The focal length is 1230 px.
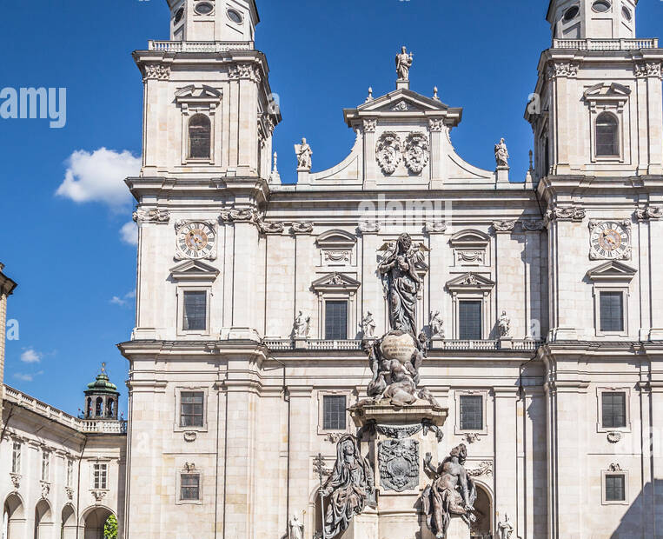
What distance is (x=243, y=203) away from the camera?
60742mm

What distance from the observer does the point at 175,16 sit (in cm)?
6498

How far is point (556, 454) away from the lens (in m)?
57.0

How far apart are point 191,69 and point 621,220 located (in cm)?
2277

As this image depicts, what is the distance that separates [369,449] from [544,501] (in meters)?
30.2

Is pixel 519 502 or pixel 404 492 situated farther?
pixel 519 502

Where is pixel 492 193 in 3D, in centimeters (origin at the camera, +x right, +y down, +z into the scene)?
(809, -383, 6169)

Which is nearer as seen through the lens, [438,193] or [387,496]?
[387,496]

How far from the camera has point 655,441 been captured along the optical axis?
57.2m

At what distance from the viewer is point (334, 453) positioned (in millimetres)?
58682

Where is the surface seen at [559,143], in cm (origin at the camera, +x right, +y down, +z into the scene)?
(1129, -623, 6057)

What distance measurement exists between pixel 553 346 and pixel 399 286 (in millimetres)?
27124

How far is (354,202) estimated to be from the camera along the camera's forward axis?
6235 cm

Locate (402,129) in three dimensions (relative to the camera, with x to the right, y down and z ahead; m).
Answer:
(3.64, -7.13, 62.83)

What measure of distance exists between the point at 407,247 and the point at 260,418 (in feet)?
94.5

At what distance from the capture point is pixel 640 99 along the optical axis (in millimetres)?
60981

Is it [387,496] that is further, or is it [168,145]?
[168,145]

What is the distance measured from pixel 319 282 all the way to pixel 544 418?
1295 cm

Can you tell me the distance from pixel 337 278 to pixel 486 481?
12344 mm

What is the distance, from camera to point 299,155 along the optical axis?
208ft

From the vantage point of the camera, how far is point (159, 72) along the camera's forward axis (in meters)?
62.4
